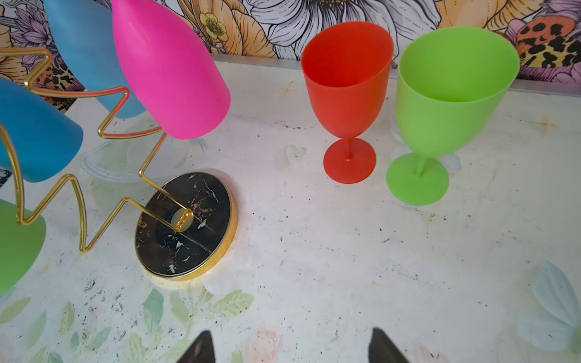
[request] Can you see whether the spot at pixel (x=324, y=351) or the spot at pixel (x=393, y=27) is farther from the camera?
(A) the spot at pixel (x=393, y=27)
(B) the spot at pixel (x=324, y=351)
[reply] A
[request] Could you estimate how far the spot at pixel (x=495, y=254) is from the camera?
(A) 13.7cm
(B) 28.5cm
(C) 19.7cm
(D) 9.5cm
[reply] B
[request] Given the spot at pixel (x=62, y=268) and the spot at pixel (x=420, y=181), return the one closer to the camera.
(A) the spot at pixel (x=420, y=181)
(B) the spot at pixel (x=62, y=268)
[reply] A
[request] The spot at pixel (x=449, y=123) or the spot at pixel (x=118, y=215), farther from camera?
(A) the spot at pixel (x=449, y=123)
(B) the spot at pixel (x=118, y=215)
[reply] B
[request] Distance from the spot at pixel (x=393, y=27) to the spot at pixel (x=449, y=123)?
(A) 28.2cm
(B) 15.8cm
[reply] A
